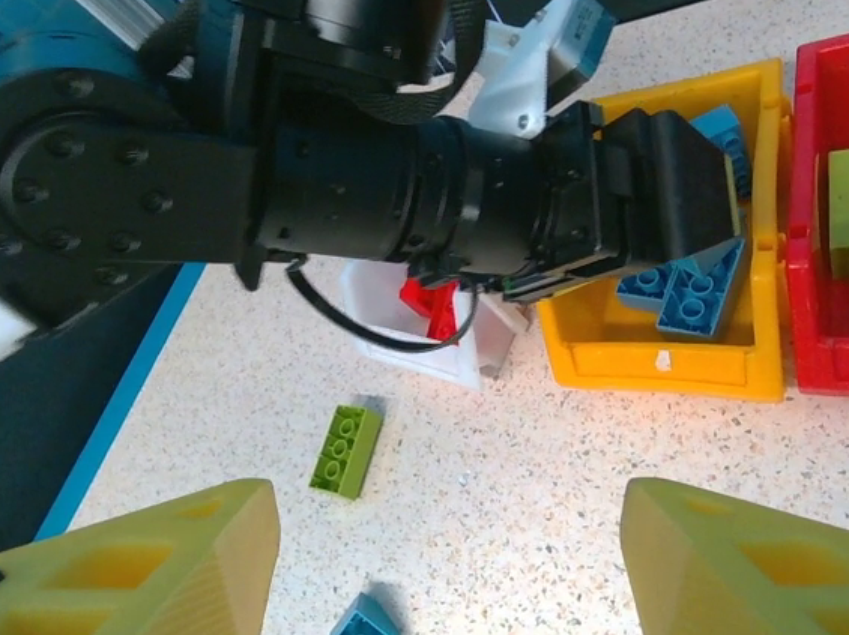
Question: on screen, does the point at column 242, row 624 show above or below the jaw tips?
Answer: Below.

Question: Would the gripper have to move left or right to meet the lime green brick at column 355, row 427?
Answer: Left.

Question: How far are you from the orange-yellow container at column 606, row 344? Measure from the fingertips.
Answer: Approximately 249 millimetres.

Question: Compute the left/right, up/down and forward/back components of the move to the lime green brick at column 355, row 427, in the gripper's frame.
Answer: 64 millimetres to the left, 208 millimetres down, 272 millimetres forward.

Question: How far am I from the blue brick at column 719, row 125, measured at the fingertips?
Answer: Approximately 311 millimetres.

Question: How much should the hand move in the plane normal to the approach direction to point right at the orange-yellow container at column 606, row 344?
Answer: 90 millimetres to the right, 99 millimetres down.

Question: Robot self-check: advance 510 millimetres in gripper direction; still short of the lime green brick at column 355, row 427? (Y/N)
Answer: N.

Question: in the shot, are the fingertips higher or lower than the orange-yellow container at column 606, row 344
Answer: Lower.

